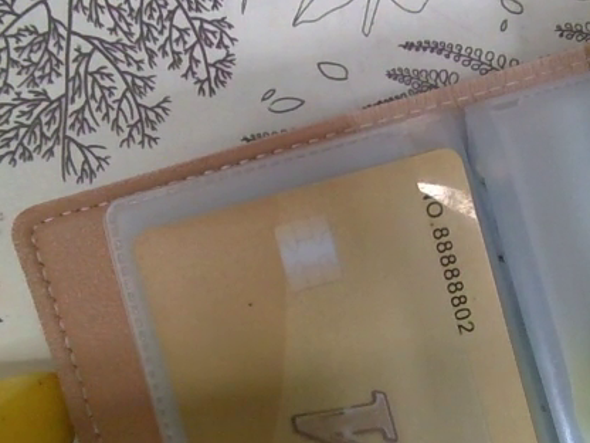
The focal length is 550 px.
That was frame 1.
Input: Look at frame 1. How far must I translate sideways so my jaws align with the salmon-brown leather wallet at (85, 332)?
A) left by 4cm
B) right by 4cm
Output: A
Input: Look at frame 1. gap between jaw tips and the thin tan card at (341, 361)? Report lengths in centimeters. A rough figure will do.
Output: 1cm
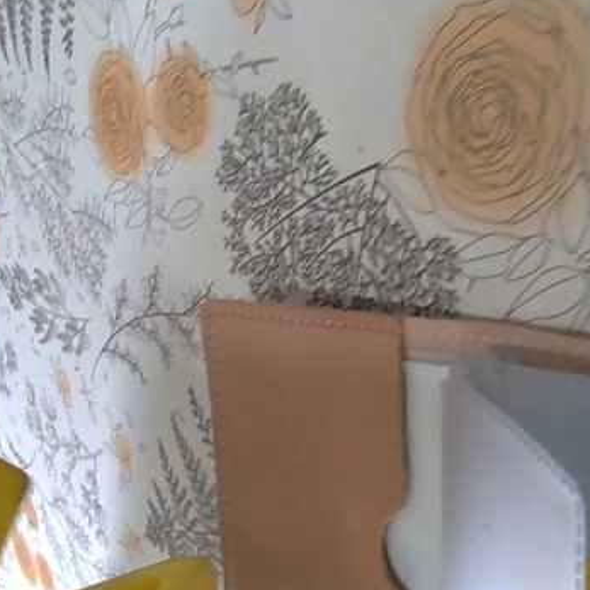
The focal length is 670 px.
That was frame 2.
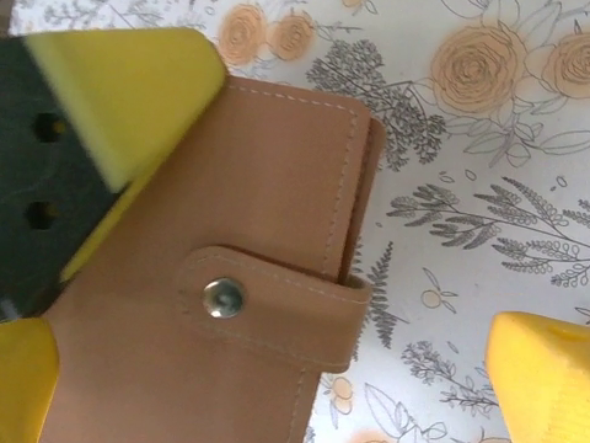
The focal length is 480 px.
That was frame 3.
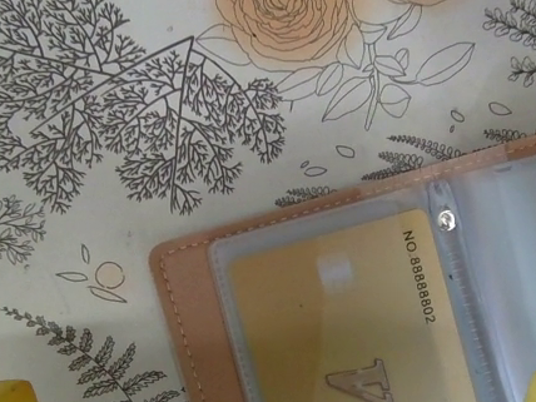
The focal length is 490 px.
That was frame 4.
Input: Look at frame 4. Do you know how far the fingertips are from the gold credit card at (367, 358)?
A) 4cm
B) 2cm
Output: A
